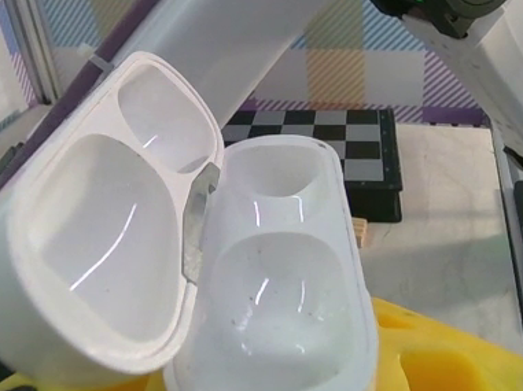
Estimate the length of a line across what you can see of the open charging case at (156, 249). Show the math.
Real size ≈ 4.0 cm
Edge pixels: (14, 178), (376, 359)
Size in pixels = √((376 - 14)² + (359 - 178)²) = 405 px
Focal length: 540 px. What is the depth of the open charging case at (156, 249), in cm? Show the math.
Depth = focal length · real size / size in pixels = 540 · 4.0 / 405 = 5.3 cm
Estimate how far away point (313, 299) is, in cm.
5.9
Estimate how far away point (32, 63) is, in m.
0.921
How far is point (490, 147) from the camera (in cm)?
67.4
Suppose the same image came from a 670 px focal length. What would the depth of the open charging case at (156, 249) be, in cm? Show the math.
Depth = focal length · real size / size in pixels = 670 · 4.0 / 405 = 6.6 cm
